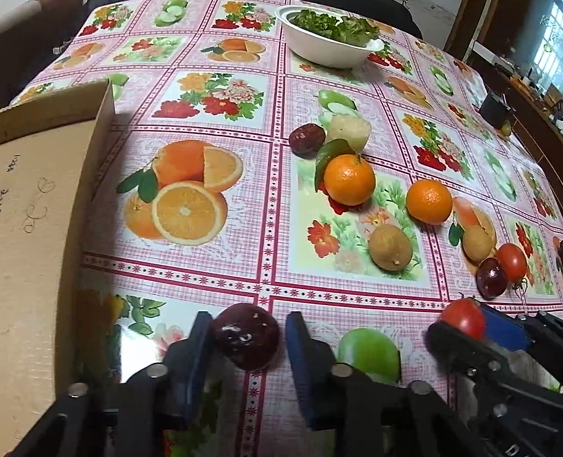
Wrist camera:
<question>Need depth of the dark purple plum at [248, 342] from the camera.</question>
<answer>The camera is 4.1 inches from the dark purple plum at [248, 342].</answer>
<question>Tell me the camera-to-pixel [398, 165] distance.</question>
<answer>About 8.7 inches from the camera.</answer>
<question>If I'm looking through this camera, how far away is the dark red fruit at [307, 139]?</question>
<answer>That's 7.5 inches.</answer>
